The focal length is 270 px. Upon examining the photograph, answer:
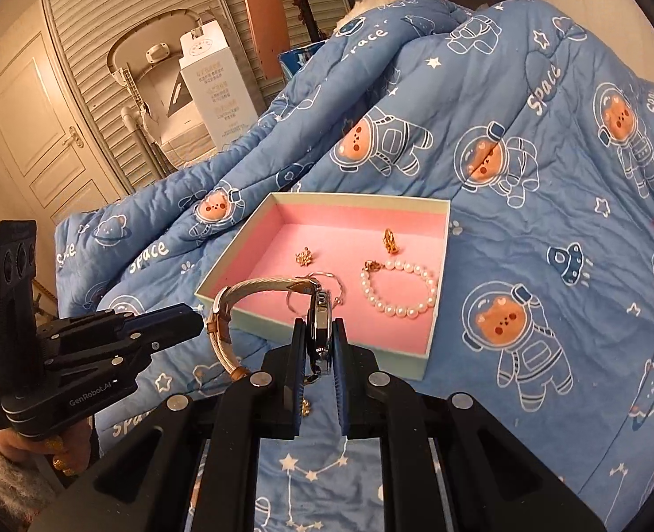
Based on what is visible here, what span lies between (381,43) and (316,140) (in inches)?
6.40

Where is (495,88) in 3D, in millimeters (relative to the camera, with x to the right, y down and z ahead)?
(170, -173, 189)

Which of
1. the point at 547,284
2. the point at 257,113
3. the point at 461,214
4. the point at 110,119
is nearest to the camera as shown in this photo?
the point at 547,284

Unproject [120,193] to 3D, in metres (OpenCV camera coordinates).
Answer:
(-1.158, -0.400, 1.170)

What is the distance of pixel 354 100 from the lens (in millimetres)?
292

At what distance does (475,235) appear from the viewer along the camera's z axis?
25.0cm

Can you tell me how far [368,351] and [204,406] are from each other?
61 mm

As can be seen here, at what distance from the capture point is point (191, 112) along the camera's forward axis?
3.212 feet

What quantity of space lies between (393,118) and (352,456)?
0.30 meters

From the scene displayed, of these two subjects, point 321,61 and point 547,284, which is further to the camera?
point 321,61

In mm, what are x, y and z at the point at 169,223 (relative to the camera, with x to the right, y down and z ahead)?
(-218, -57, 330)

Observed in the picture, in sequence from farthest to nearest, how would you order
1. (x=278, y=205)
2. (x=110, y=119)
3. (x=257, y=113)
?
(x=110, y=119)
(x=257, y=113)
(x=278, y=205)

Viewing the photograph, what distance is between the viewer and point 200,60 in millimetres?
384

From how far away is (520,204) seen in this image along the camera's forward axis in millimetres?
233

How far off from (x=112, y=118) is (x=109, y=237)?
3.939ft

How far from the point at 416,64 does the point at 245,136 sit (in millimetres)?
260

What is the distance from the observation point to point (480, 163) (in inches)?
9.61

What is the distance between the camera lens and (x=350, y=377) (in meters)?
0.08

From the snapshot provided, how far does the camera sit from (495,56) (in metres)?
0.17

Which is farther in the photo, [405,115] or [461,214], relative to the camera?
[461,214]

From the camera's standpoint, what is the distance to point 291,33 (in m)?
1.09

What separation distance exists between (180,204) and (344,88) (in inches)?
10.25
